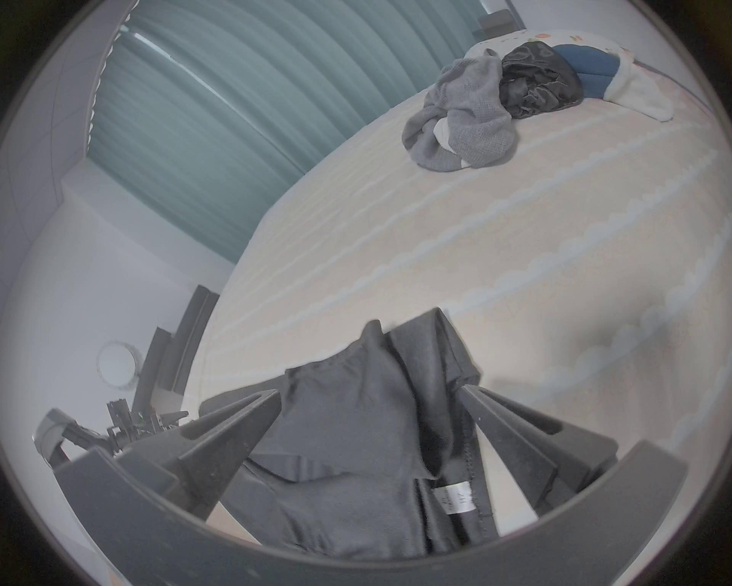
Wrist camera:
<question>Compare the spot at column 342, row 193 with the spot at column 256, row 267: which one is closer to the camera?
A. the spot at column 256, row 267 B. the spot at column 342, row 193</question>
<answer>B</answer>
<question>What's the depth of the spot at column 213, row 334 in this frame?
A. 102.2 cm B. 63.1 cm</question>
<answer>B</answer>
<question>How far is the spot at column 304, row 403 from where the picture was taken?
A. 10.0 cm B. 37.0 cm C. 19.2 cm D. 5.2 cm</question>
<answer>C</answer>
